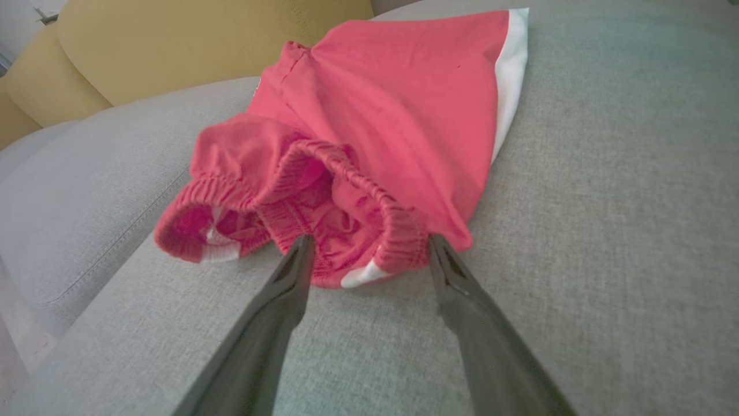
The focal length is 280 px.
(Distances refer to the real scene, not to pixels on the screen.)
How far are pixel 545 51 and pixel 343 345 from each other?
0.802 feet

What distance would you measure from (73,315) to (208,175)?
1.238 ft

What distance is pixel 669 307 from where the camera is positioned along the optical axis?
90 mm

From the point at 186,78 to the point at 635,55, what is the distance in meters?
1.011

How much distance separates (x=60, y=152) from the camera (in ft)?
2.441

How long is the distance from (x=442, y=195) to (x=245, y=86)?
0.552 meters

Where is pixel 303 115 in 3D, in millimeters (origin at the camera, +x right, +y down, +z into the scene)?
(-42, -67, 179)

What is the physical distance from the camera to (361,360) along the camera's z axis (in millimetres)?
107

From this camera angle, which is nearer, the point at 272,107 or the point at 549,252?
the point at 549,252

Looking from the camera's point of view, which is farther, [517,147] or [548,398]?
[517,147]

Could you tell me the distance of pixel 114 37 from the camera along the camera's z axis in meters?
0.815

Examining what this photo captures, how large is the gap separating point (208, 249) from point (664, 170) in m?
0.223

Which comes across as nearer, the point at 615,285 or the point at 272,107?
the point at 615,285

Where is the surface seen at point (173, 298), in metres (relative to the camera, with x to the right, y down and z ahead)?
(-0.119, 0.047, 0.168)

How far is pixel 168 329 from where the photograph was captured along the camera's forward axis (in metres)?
0.153

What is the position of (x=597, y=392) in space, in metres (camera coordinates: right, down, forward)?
(0.069, 0.052, 0.082)

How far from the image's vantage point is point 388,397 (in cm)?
9.7

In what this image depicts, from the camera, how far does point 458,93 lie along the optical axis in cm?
18.4

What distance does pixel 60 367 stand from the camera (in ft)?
0.568

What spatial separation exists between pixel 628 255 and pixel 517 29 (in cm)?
18.6

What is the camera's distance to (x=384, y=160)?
0.499 feet

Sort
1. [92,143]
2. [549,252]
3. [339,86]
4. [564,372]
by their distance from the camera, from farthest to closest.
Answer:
[92,143]
[339,86]
[549,252]
[564,372]

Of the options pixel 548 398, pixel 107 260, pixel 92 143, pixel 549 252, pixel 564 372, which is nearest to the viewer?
pixel 548 398
